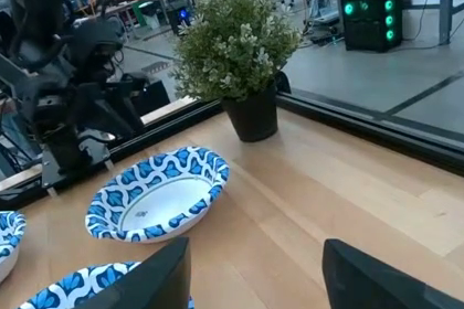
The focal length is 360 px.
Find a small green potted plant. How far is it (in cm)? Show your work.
Position in the image: (238, 42)
Endpoints: (176, 50), (274, 75)
Apparent size = √((274 - 176)² + (75 - 50)²) = 101 px
Real size ≈ 13.6 cm
Depth = focal length × real size / apparent size = 360 × 13.6 / 101 = 48.5 cm
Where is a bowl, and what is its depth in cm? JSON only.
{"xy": [155, 201], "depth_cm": 50.0}
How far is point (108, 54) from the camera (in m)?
0.456
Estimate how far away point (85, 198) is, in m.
0.581
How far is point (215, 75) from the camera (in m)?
0.456
